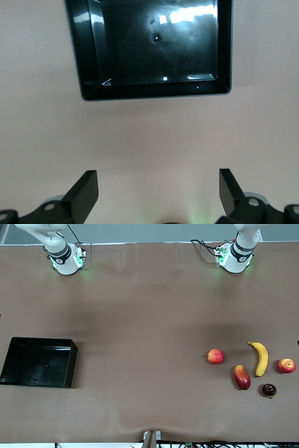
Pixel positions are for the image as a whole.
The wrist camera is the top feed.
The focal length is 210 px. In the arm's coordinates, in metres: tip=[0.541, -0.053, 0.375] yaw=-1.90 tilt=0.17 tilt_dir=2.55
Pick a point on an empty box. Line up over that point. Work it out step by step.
Empty box: at (224, 32)
Where the gripper would land: (172, 79)
Offset right in the picture: about 0.117 m
Offset up in the picture: about 0.113 m
Picture right, in the arm's axes = (cos(yaw), sin(yaw)) = (cos(-1.90), sin(-1.90)) = (-0.323, -0.946)
Picture up, in the arm's axes = (-sin(yaw), cos(yaw)) = (0.946, -0.323)
Move = offset right * picture right + offset up * picture up = 0.117 * (-0.323, -0.946) + 0.113 * (0.946, -0.323) = (0.069, -0.147) m
Goal = tip + move = (0.541, -0.053) + (0.069, -0.147) = (0.610, -0.200) m
Distance to move = sqrt(0.069^2 + (-0.147)^2) = 0.162 m
Lined up before moving (within 0.02 m)? 0.162 >= 0.02, so no
